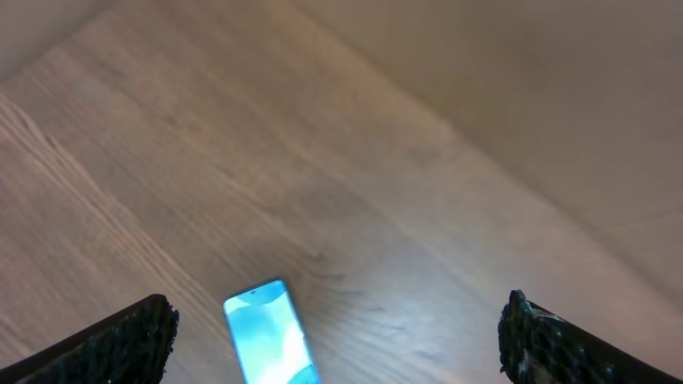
Hand cam up/down from the gripper's centerline for the phone: down
required lateral move for the phone: left
the phone camera depth: 0.388 meters
